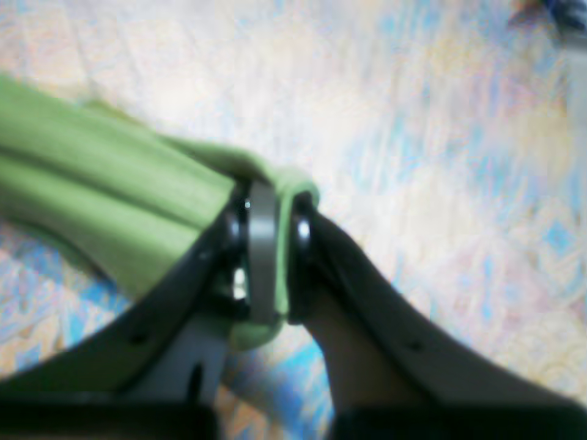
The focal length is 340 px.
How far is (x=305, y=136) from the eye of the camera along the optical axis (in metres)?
0.445

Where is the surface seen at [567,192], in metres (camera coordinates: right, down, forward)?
(0.292, -0.029, 0.373)

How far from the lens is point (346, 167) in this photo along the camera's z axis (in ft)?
1.360

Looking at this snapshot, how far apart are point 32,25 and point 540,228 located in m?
0.920

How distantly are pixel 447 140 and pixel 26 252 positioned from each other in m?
0.539

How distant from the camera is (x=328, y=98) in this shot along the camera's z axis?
47.4cm

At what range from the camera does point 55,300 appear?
36.5 cm

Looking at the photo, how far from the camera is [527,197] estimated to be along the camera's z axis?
374 mm

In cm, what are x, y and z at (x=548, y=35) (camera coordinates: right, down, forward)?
(36.8, -26.7, 50.2)

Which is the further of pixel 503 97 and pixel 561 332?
pixel 503 97

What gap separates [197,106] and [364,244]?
322 millimetres

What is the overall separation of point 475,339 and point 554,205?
17.4 cm

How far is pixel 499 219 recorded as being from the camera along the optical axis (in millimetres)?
365

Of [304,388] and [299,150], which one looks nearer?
[304,388]

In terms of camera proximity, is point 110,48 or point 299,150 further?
point 110,48

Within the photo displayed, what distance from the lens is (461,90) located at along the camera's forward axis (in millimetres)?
458

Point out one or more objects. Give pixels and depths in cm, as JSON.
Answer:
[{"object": "table", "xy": [402, 122], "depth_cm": 44.0}]

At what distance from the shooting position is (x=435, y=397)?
4.7 centimetres
